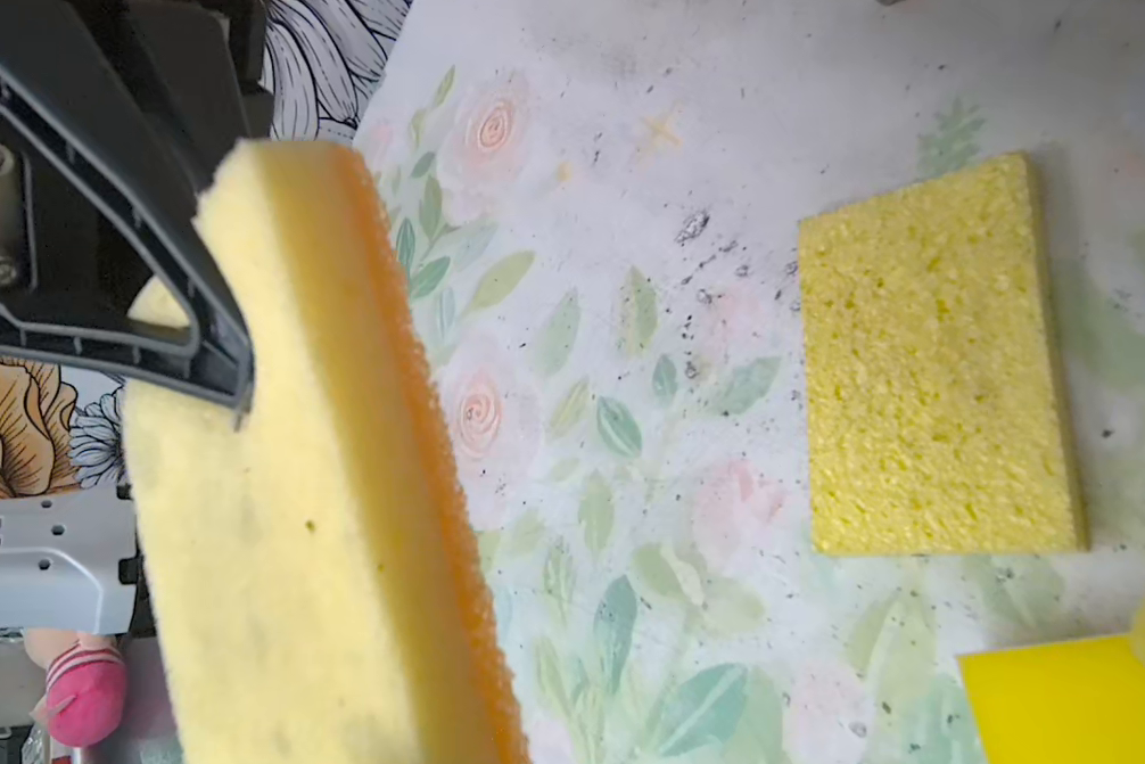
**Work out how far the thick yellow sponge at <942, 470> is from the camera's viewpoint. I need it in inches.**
The depth is 10 inches.

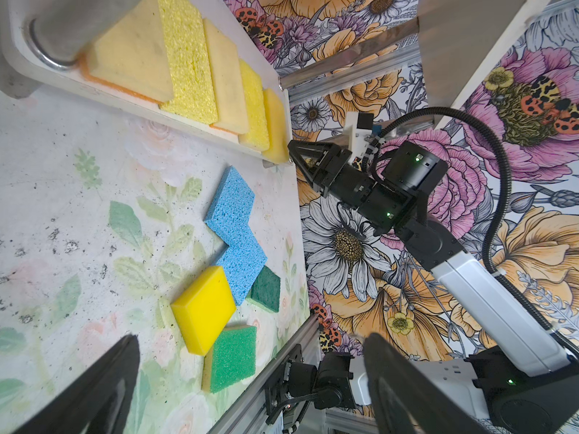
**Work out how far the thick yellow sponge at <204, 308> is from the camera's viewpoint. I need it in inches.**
The depth is 12 inches.

